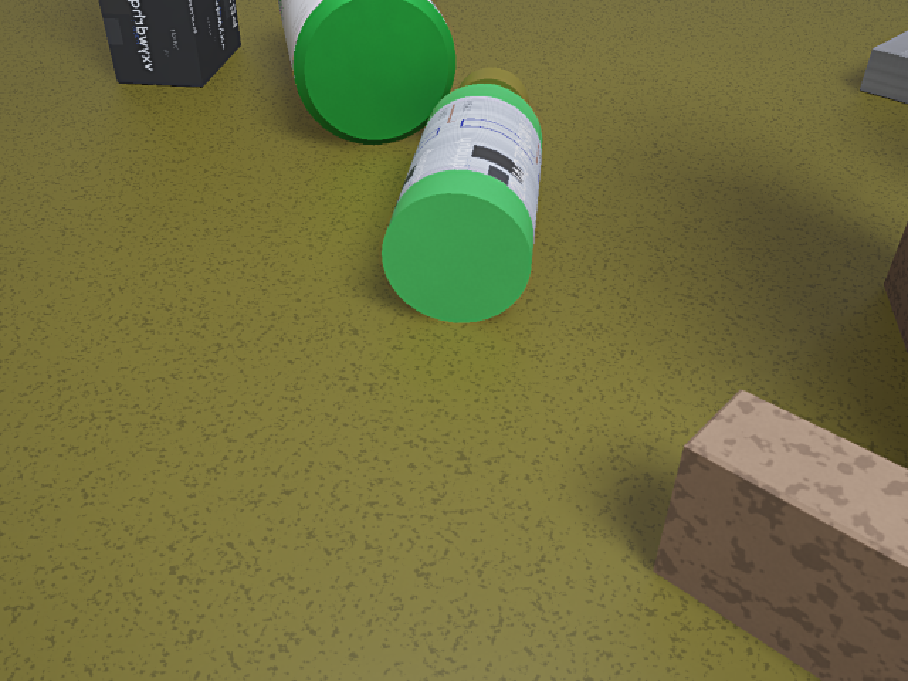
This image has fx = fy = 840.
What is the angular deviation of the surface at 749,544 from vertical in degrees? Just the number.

0

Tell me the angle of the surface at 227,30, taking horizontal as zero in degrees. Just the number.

90

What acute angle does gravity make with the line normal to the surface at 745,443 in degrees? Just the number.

0

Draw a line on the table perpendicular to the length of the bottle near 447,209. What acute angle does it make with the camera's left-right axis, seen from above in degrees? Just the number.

6

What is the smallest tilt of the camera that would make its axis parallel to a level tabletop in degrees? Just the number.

37

